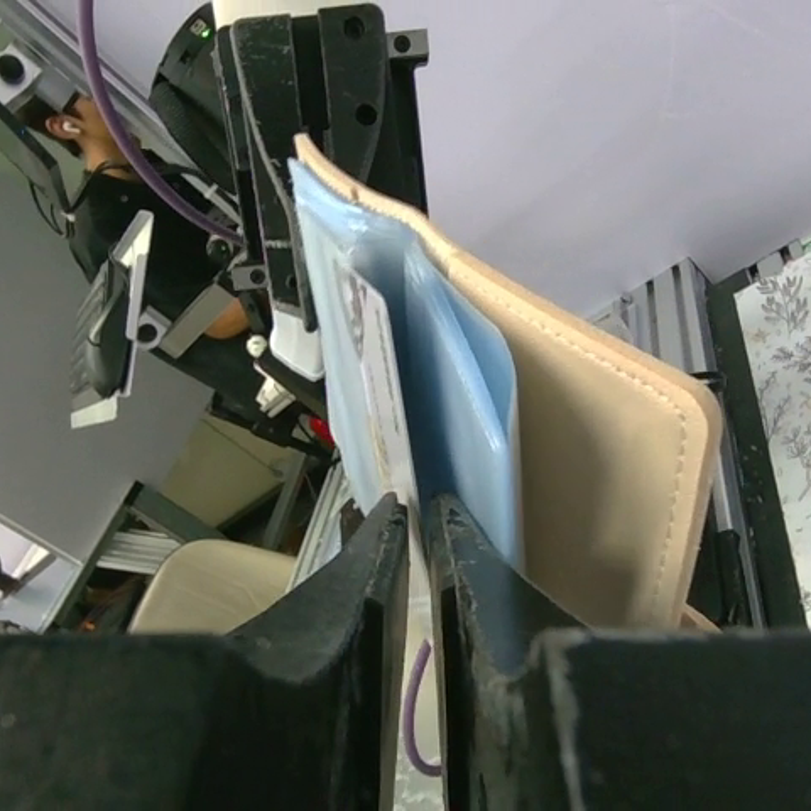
Q: Am I, at my fingertips, closer than 2 inches to the whitish-blue credit card at column 381, row 389?
A: Yes.
